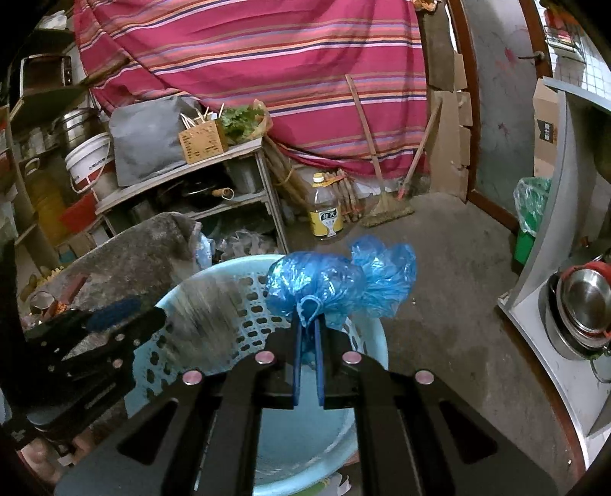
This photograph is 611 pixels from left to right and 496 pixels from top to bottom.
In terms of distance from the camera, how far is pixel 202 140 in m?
0.69

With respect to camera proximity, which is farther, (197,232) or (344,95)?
(344,95)

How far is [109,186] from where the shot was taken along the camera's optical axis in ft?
2.73

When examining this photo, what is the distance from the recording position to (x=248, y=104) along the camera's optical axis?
842 millimetres

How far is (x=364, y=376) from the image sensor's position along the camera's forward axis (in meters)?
0.07

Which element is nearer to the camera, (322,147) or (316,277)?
(316,277)

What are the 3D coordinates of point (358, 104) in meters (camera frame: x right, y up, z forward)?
(0.265, 0.756, 1.024)

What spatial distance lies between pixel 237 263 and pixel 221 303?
6.1 cm

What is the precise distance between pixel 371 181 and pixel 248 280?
45.72 inches

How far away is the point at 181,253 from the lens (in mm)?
419

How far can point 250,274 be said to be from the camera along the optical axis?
0.914 feet

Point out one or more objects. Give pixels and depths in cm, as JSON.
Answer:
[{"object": "crumpled blue plastic bag", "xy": [336, 282], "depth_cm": 12.2}]

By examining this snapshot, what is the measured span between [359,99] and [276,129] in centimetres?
46.3

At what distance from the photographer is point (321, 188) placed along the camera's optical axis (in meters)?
1.03

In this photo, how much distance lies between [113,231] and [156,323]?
0.96 meters

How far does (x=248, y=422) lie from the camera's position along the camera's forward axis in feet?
0.16

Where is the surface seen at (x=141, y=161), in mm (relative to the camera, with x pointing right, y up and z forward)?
(-674, 364, 739)
